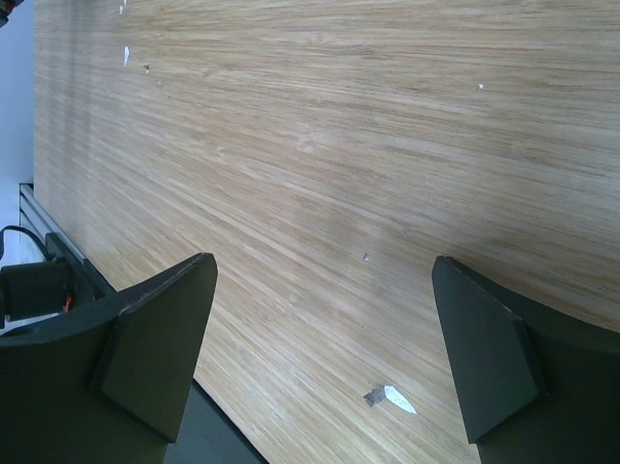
Query: How far must the arm move sideways so the gripper is aligned with the small white scrap at (394,397)? Measure in inches. Return JSON. Count left as positive.
Result: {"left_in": -1.2}
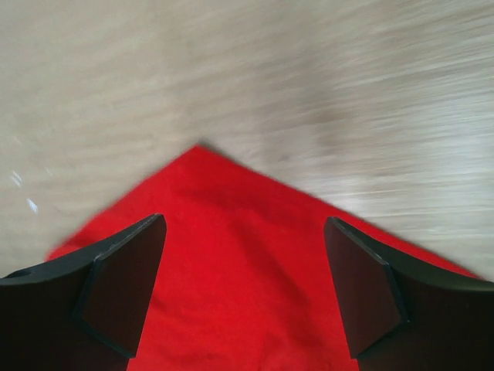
Query: How far must the arm move sideways so the gripper is aligned with the small white scrap at (32,204)? Measure in inches. Return JSON. Use signs: + is left.
Result: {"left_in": 11.5}
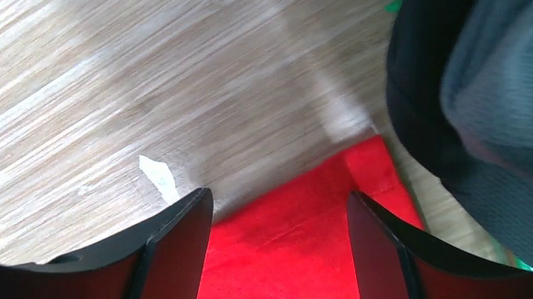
Query: How far must the arm move sideways so the gripper is aligned with the small white scrap at (157,172)? Measure in inches. Return JSON. Positive means left.
Result: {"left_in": 1.9}
